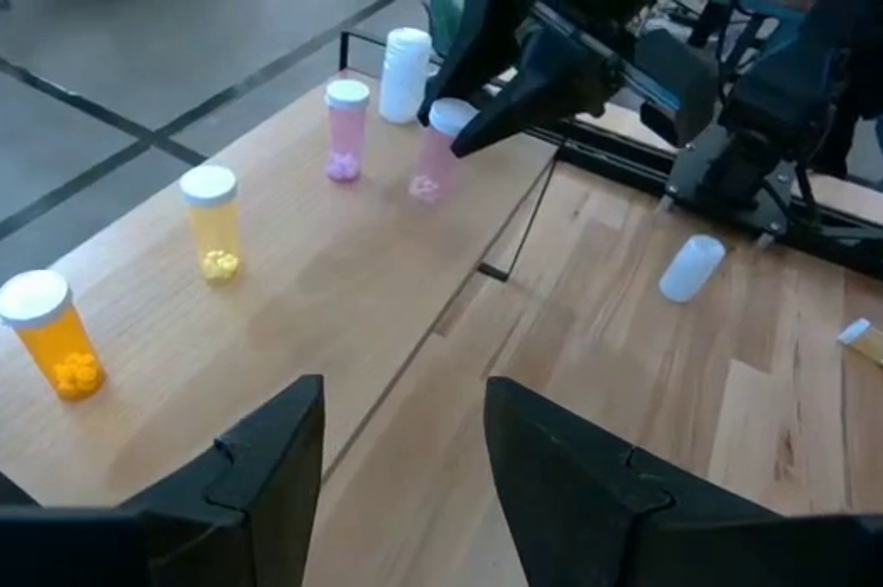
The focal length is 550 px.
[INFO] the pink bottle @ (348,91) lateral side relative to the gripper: left
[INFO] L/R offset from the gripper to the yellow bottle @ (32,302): left: 0.137 m
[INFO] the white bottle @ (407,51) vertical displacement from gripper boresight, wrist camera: up: 0.095 m
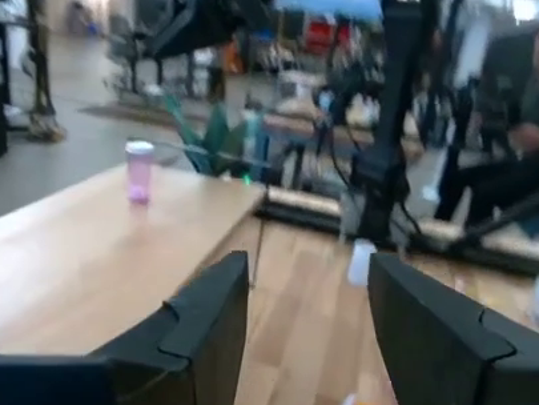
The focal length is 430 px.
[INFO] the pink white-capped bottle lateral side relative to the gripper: left
